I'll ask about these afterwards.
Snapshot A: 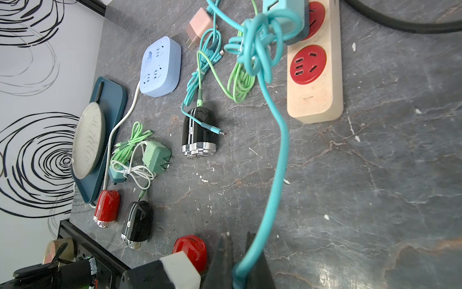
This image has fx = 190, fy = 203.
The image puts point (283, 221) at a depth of 21cm.
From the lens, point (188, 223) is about 30cm away.
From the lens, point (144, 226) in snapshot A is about 34cm away.
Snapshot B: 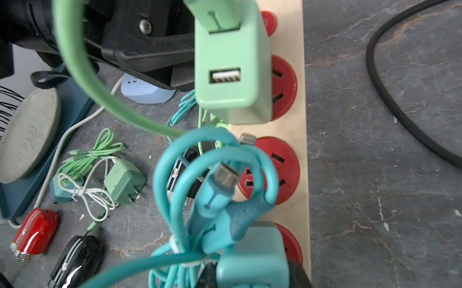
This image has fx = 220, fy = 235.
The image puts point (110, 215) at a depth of 34cm.
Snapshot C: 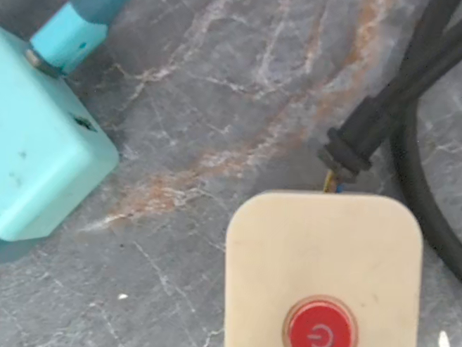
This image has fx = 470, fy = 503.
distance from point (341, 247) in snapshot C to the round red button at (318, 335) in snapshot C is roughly 2cm
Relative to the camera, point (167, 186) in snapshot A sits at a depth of 34cm.
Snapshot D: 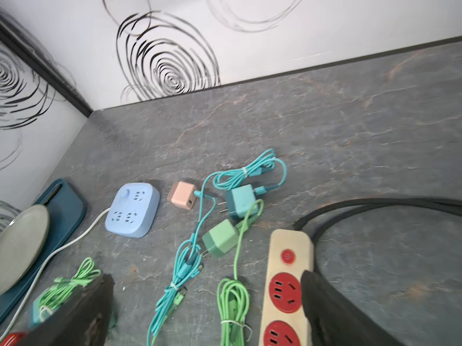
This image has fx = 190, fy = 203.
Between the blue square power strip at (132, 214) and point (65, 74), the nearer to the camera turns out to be the blue square power strip at (132, 214).
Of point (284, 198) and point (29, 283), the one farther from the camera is point (29, 283).
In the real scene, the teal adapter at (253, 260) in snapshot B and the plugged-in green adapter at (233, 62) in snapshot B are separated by 7cm, point to point.
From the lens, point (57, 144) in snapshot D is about 63cm away.
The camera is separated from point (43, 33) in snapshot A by 61cm.
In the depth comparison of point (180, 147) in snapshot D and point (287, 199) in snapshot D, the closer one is point (287, 199) in snapshot D.
